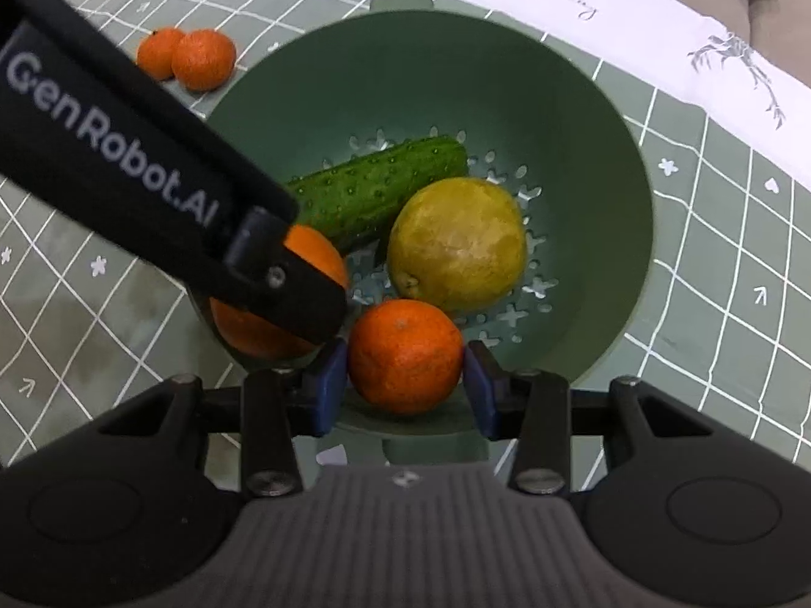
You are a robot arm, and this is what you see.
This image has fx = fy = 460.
The vertical direction in the picture that takes the yellow round fruit at pixel (456, 250) to the green colander is up.
For the cucumber versus the green colander in the camera frame, the vertical direction is down.
